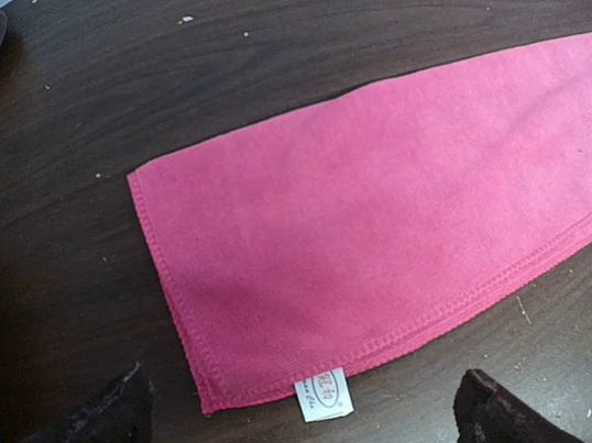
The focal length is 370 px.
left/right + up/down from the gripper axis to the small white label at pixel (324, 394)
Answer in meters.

It's 0.01 meters right and 0.07 meters down.

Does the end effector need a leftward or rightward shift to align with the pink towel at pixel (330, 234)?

Looks like right.

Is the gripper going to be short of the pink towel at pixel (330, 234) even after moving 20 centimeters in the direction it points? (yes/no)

no

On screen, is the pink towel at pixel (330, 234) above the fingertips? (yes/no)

Yes.

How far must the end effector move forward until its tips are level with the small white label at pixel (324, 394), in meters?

0.05 meters in the pointing direction.

